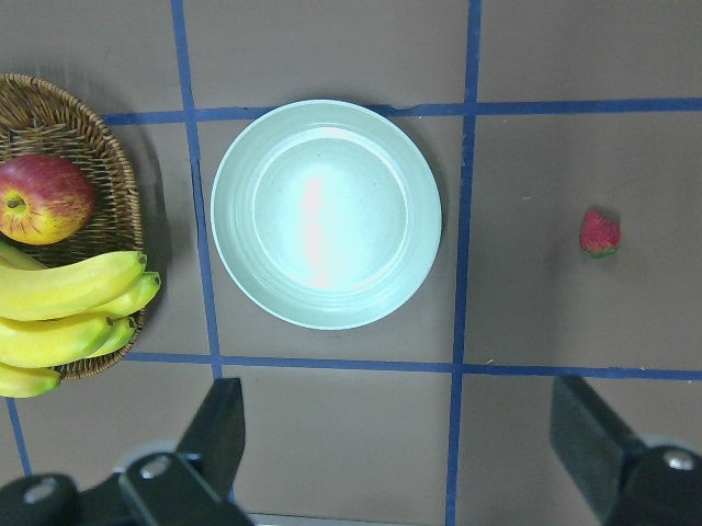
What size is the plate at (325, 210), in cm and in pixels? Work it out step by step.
True size: about 20.0 cm
Edge pixels: (325, 100), (325, 329)
Size in the image = 329 - 100 = 229 px
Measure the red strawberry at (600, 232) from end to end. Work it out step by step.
True size: about 3.2 cm
Edge pixels: (587, 252), (609, 219)
Size in the image = sqrt((609 - 587)^2 + (252 - 219)^2) = 40 px
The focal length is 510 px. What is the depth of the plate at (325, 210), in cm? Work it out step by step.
Depth = focal length * true size / size in the image = 510 * 20.0 / 229 = 44.5 cm
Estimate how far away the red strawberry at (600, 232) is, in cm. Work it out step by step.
Depth = focal length * true size / size in the image = 510 * 3.2 / 40 = 40.8 cm
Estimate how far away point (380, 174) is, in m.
0.434
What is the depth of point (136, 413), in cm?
54.4
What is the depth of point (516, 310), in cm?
46.4
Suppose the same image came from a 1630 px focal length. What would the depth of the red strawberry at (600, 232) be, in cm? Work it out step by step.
Depth = focal length * true size / size in the image = 1630 * 3.2 / 40 = 130.4 cm
